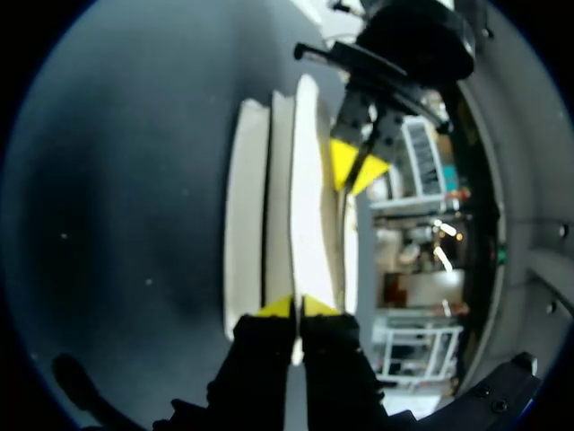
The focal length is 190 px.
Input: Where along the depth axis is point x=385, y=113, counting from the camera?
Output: Approximately 4.7 in
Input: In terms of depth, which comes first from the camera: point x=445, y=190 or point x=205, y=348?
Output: Point x=205, y=348
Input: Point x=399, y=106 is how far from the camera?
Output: Approximately 4.5 in
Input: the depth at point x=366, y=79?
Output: Approximately 4.1 in
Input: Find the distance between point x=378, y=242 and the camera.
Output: Approximately 157.8 in
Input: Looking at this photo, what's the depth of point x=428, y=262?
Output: Approximately 134.4 in
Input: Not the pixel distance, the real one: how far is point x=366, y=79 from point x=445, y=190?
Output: Approximately 105.2 in
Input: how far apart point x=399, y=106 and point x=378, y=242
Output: Approximately 169.6 in
